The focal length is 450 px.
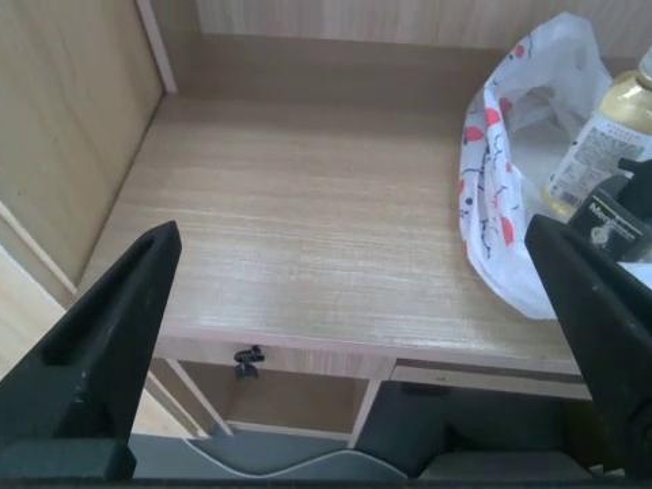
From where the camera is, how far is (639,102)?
374 millimetres

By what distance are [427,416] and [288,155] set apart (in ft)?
2.491

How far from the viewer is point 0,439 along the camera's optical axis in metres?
0.065

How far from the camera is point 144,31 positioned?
503mm

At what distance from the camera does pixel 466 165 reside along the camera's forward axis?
0.466 meters

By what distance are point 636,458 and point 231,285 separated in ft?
1.179

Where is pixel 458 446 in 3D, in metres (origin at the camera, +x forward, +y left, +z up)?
(0.999, -0.292, -0.446)

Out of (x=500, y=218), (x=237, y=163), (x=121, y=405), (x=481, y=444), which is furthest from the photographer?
(x=481, y=444)

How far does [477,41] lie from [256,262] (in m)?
0.463

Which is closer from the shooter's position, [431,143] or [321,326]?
[321,326]

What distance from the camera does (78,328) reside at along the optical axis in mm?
89

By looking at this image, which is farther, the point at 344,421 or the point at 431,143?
the point at 344,421

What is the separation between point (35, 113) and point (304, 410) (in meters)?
0.732

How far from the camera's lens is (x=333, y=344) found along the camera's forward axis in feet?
1.305

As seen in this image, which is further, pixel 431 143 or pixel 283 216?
pixel 431 143

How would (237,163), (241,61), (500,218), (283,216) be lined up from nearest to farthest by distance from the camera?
(500,218) → (283,216) → (237,163) → (241,61)

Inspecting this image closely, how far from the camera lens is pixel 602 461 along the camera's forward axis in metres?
0.876

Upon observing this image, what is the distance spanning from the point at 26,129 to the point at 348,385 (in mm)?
758

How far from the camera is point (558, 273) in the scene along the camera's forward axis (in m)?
0.119

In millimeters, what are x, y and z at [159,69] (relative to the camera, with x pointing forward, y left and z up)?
(547, 204, 214)

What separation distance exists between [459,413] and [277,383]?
1.403 feet

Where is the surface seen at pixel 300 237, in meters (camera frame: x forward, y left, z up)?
(0.451, 0.025, 0.007)

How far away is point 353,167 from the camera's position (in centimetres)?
50.7
